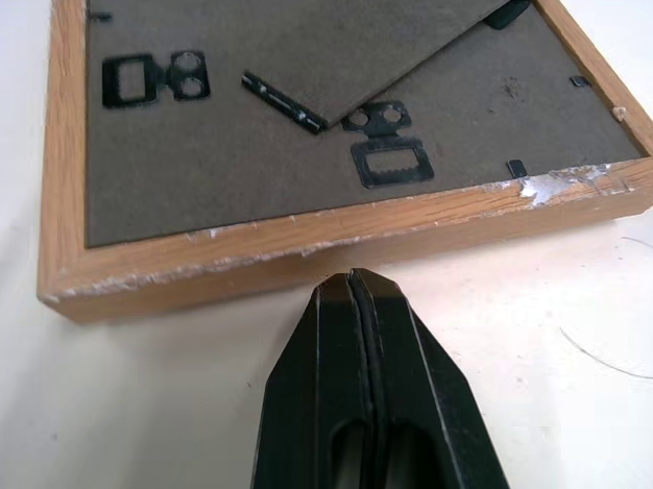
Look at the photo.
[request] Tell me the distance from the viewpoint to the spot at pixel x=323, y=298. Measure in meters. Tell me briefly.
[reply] The range from the camera to the spot at pixel x=323, y=298 is 0.077 meters.
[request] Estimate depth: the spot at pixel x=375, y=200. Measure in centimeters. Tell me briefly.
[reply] The z-distance from the camera to the spot at pixel x=375, y=200 is 10.6 centimeters.
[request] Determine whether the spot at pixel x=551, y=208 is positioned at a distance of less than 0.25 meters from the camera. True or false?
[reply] True
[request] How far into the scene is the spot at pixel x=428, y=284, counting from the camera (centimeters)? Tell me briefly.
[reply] The spot at pixel x=428, y=284 appears at a camera distance of 12.0 centimeters.
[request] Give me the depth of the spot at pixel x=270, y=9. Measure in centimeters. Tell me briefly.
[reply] Looking through the camera, the spot at pixel x=270, y=9 is about 13.7 centimeters away.
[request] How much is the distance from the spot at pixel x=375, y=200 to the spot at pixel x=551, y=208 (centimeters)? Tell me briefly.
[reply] distance from the spot at pixel x=375, y=200 to the spot at pixel x=551, y=208 is roughly 4.9 centimeters
